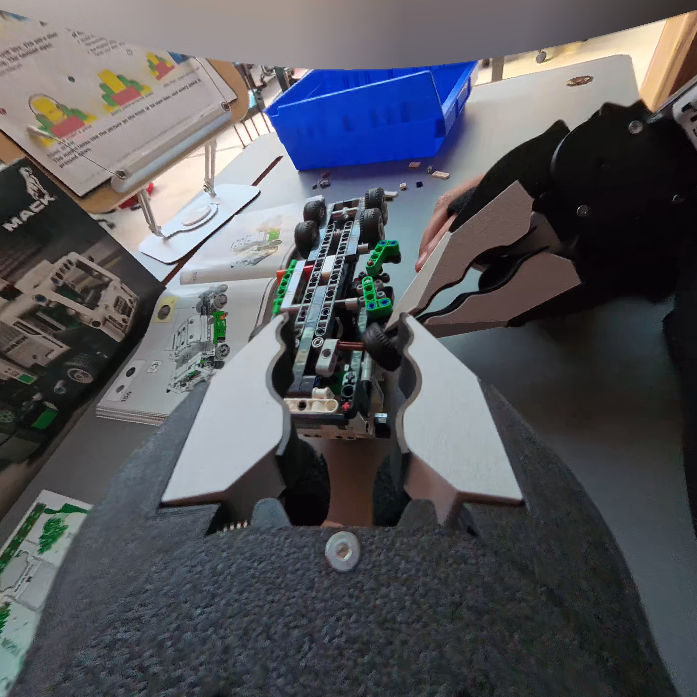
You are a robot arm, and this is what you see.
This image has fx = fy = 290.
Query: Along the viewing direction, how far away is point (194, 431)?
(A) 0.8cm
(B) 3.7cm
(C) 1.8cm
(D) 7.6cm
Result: (D) 7.6cm
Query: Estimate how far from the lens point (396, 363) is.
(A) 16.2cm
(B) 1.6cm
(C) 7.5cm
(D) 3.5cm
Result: (A) 16.2cm
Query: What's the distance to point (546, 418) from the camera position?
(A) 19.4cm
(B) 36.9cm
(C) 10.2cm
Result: (A) 19.4cm
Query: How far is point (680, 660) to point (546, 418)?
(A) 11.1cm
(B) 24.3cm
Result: (A) 11.1cm
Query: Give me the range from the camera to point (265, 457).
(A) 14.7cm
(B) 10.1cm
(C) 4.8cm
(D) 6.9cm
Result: (D) 6.9cm
